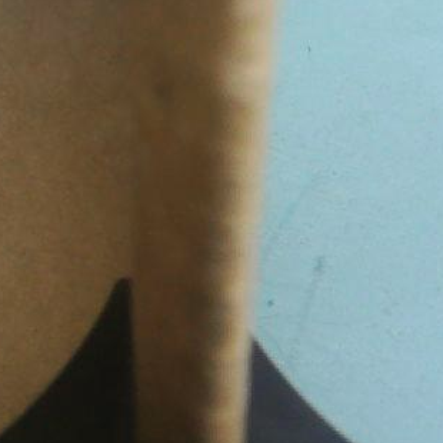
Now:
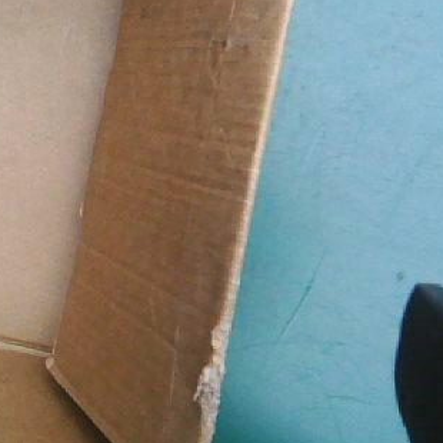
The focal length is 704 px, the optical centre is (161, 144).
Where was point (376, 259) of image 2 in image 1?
[253, 289]
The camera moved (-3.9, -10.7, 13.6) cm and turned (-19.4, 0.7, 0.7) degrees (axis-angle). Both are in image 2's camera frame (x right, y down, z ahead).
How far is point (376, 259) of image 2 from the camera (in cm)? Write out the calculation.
In image 1: (253, 289)
Lens distortion: small
Corrected for the turn = (253, 289) rotated by (19.4, -0.7, -0.7) degrees = (243, 47)
Parallax in y = 47 − 259 = -212 px
Pixels from centre = 47 − 144 = -97 px
Depth = (focal length × move down − pixels from centre × move ahead) ÷ parallax = (704 × (-10.7) − (-97) × 13.6) ÷ (-212) = (-7532.8 − (-1319.2)) ÷ (-212) = -6213.6 ÷ (-212) = 29.3 cm
